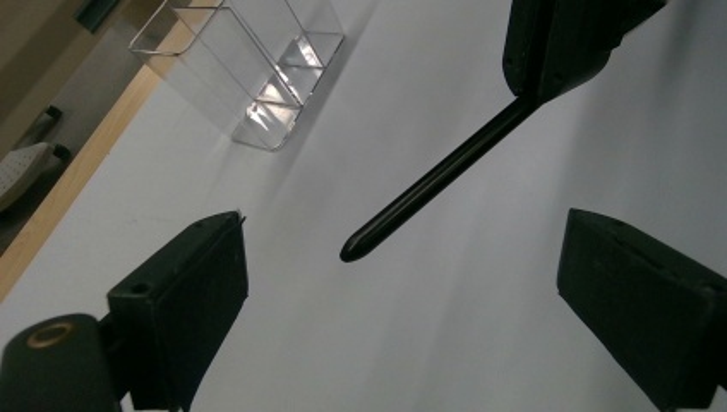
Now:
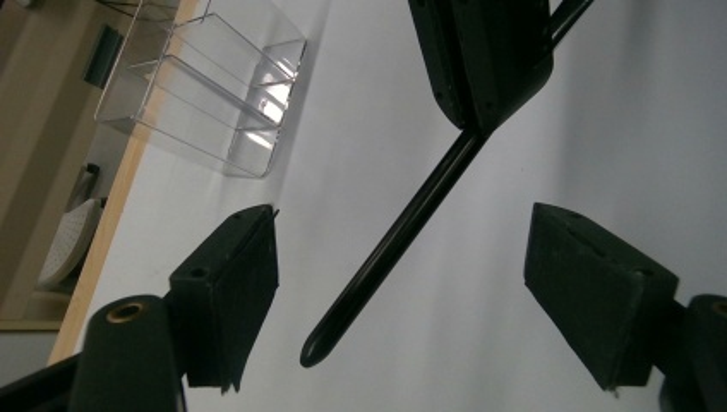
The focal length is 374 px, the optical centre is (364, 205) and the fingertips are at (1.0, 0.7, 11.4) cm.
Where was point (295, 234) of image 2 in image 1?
[298, 212]
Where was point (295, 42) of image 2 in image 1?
[333, 34]
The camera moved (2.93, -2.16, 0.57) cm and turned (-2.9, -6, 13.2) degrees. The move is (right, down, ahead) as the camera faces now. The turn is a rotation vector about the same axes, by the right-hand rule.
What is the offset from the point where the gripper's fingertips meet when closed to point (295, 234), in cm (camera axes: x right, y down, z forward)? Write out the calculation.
In image 1: (298, 212)
Lens distortion: small
Without the rotation = (298, 212) rotated by (2.9, 6, -13.2) degrees = (339, 203)
Shift in x = 339 − 295 = 44 px
Pixels from centre = 339 − 364 = -25 px
Depth = (focal length × move right − pixels from centre × move ahead) / shift = (374 × 2.93 − (-25) × 0.57) / 44 = (1095.82 − (-14.25)) / 44 = 1110.07 / 44 = 25.2 cm
Right of the camera = (x − centre x) × depth / focal length = (295 − 364) × 25.2 / 374 = -4.6 cm
Down from the camera = (y − centre y) × depth / focal length = (234 − 205) × 25.2 / 374 = 2.0 cm
Offset = (right, down, depth) − fingertips = (-4.6, 2.0, 25.2) − (1.0, 0.7, 11.4) = (-5.6, 1.3, 13.8) cm
Between the fingers? no
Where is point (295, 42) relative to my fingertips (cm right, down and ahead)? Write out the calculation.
In image 1: (333, 34)
Lens distortion: small
Without the rotation = (333, 34) rotated by (2.9, 6, -13.2) degrees = (331, 20)
Shift in x = 331 − 295 = 36 px
Pixels from centre = 331 − 364 = -33 px
Depth = (focal length × move right − pixels from centre × move ahead) / shift = (374 × 2.93 − (-33) × 0.57) / 36 = (1095.82 − (-18.81)) / 36 = 1114.63 / 36 = 31.0 cm
Right of the camera ≈ -5.7 cm
Down from the camera ≈ -13.7 cm
Offset = (right, down, depth) − fingertips = (-5.7, -13.7, 31.0) − (1.0, 0.7, 11.4) = (-6.7, -14.4, 19.6) cm
Between the fingers? no
